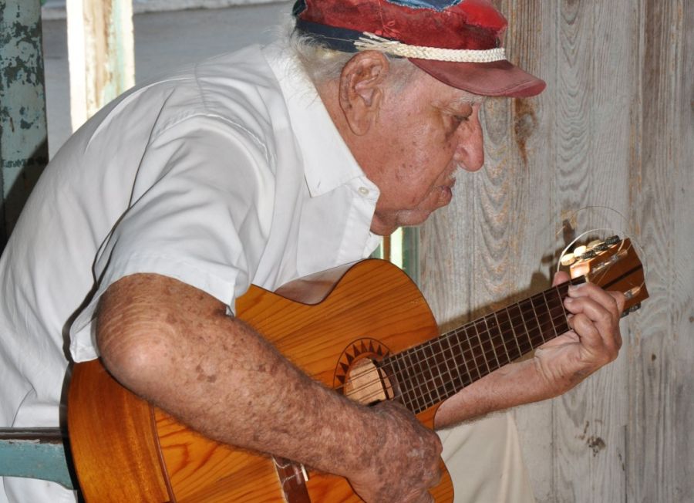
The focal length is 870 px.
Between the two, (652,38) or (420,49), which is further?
(652,38)

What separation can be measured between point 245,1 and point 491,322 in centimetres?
542

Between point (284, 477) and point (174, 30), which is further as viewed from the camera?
point (174, 30)

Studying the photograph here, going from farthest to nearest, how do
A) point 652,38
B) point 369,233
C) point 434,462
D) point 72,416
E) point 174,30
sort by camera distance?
point 174,30
point 652,38
point 369,233
point 434,462
point 72,416

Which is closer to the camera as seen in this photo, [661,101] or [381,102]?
[381,102]

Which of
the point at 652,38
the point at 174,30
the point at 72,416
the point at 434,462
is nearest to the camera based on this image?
the point at 72,416

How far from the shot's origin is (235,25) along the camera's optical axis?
6.82 meters

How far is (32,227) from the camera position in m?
1.43

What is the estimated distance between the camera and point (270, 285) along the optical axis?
160 cm

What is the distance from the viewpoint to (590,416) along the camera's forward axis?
7.73ft

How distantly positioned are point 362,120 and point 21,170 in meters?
0.91

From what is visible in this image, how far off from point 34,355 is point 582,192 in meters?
1.47

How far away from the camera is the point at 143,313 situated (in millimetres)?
1041

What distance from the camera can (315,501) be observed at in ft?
4.62

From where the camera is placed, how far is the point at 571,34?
2.23m

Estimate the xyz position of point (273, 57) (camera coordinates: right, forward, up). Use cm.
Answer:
(-14, 160, 36)

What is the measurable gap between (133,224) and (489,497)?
1.35m

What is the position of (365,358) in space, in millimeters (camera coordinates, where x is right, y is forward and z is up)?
(33, 1593, -196)

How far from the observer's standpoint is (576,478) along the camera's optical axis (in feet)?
7.82

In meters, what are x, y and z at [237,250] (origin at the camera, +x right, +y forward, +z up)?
(-0.14, 1.13, 0.00)

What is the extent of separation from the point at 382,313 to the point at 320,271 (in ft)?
0.50

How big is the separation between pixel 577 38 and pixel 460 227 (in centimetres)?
57

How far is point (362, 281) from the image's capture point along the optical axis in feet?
5.35
